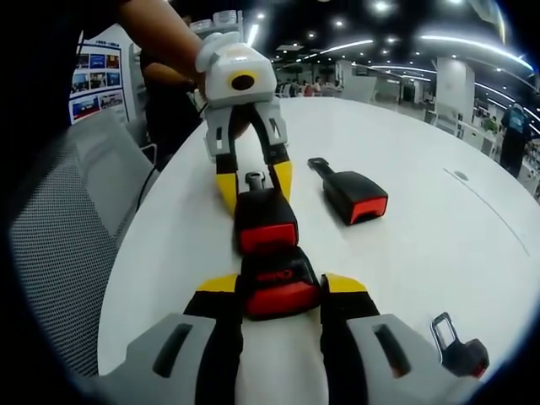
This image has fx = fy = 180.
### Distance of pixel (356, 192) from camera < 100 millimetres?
nope

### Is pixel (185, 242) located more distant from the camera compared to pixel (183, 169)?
nope

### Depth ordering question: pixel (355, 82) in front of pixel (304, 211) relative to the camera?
nope

